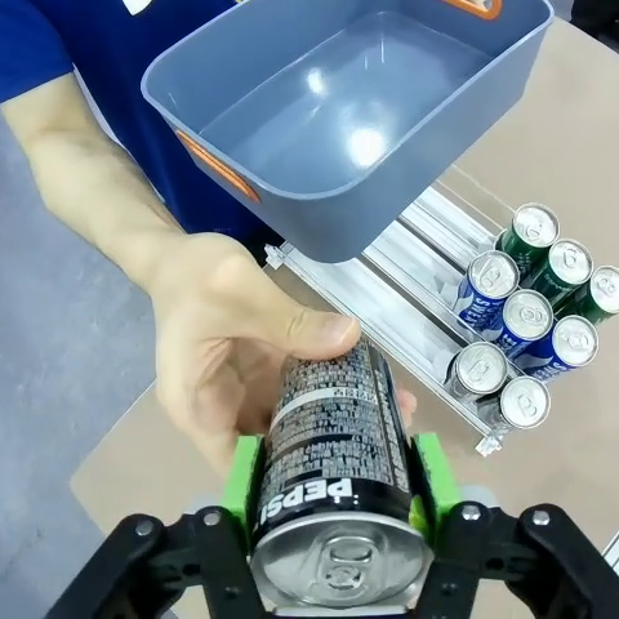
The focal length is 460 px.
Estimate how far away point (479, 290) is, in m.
0.45
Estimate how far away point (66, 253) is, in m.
1.68
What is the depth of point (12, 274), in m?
1.68
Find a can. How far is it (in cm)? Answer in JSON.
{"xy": [337, 544], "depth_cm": 9.9}
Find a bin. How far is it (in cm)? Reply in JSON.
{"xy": [323, 110], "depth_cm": 36.6}
